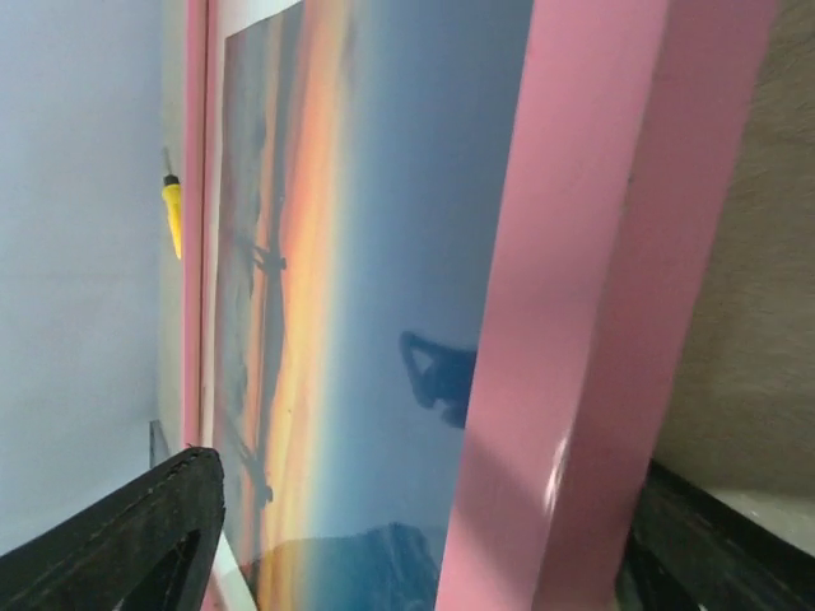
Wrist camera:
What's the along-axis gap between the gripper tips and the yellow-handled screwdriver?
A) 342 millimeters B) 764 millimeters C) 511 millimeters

A)

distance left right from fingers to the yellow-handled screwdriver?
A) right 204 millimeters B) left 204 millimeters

B)

